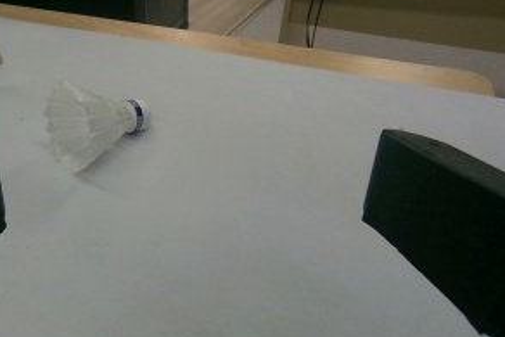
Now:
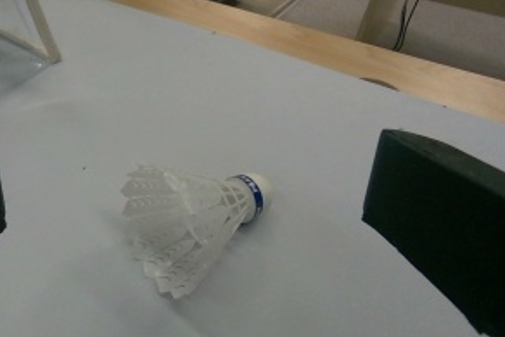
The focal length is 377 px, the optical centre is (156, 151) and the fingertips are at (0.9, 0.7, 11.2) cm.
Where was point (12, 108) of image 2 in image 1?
out of view
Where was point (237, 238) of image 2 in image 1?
[127, 142]
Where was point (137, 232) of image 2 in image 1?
[59, 147]
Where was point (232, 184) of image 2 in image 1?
[122, 104]
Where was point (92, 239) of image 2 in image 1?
[26, 155]
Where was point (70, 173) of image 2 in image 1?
[9, 123]
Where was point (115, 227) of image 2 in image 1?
[43, 147]
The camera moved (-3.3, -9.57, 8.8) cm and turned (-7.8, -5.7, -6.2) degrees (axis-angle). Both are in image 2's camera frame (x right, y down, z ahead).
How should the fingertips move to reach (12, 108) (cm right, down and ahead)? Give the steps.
Same point in image 1: out of view, so can't triangulate
Depth ≈ 29.3 cm
Right of the camera = (x - centre x) * depth / focal length = (12 - 156) * 29.3 / 377 = -11.2 cm
Down from the camera = (y - centre y) * depth / focal length = (108 - 151) * 29.3 / 377 = -3.3 cm
Offset = (right, down, depth) - fingertips = (-11.2, -3.3, 29.3) - (0.9, 0.7, 11.2) = (-12.1, -4.0, 18.1) cm
If I closed now, would that point be between the fingertips? no
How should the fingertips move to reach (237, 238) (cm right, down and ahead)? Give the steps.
Same point in image 1: (127, 142)
Lens distortion: small
With the camera's turn undone = (127, 142) rotated by (7.8, 5.7, 6.2) degrees = (168, 89)
Disparity in y = 89 - 238 = -149 px
Pixels from centre = 89 - 151 = -62 px
Depth = (focal length * move down - pixels from centre * move ahead) / disparity = (377 * (-9.57) - (-62) * 8.8) / (-149) = (-3607.89 - (-545.6)) / (-149) = -3062.29 / (-149) = 20.6 cm
Right of the camera = (x - centre x) * depth / focal length = (237 - 156) * 20.6 / 377 = 4.4 cm
Down from the camera = (y - centre y) * depth / focal length = (238 - 151) * 20.6 / 377 = 4.8 cm
Offset = (right, down, depth) - fingertips = (4.4, 4.8, 20.6) - (0.9, 0.7, 11.2) = (3.5, 4.1, 9.4) cm
If I closed now, would that point be between the fingertips? no
